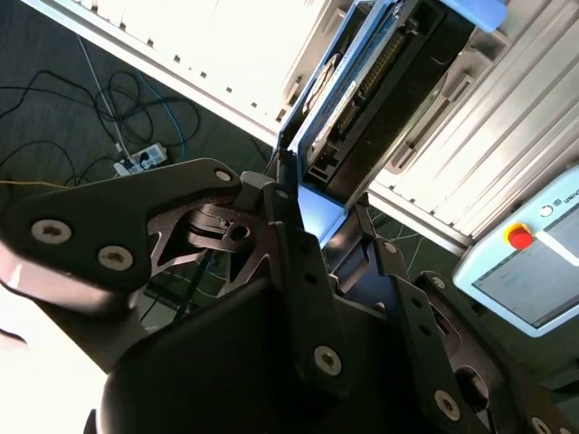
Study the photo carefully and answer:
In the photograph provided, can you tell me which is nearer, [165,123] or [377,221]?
[165,123]

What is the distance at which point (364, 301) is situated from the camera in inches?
4.44

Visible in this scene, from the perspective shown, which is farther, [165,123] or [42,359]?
[165,123]

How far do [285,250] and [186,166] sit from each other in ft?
0.130

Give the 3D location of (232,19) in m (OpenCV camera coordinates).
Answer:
(-0.070, -0.247, 0.449)

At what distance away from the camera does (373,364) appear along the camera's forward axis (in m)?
0.080

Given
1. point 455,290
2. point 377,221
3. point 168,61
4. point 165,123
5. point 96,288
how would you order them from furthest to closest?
point 377,221 → point 165,123 → point 168,61 → point 455,290 → point 96,288

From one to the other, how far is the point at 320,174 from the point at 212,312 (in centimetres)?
7.7

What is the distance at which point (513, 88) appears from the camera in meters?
0.460

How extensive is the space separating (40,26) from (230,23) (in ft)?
3.879

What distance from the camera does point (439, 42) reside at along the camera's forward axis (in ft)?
0.379

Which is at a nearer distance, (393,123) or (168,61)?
(393,123)

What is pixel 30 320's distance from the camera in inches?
2.53

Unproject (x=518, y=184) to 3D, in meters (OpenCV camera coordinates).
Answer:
(0.341, -0.045, 0.524)

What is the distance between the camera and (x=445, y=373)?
0.080 m

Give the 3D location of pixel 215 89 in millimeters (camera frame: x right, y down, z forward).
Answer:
(-100, -175, 495)

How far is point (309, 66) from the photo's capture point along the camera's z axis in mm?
462

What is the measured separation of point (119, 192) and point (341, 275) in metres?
0.080

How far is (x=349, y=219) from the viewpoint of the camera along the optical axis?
0.141 metres

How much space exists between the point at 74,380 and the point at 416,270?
1.710 meters

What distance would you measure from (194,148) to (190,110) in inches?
5.80

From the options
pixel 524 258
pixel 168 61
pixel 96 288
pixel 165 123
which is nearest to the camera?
pixel 96 288

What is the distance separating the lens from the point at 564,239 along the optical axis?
52.9 centimetres
